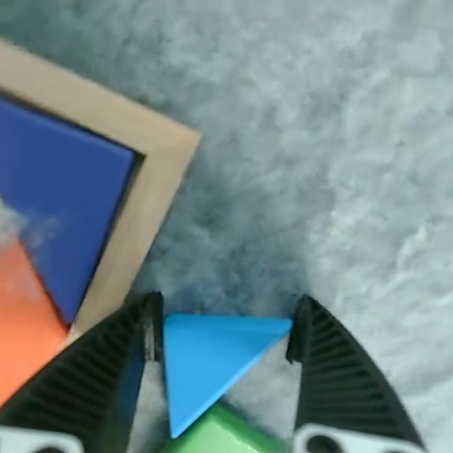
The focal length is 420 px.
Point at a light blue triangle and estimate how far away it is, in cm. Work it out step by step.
Pixel: (210, 351)
Endpoints: (171, 315), (235, 383)
Size in pixels = √((235 − 171)² + (383 − 315)²) = 93 px
True size ≈ 2.4 cm
Distance from the camera = focal length × true size ÷ size in pixels = 420 × 2.4 ÷ 93 = 10.8 cm
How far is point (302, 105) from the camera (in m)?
0.11
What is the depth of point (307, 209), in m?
0.11
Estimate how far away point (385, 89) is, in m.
0.10
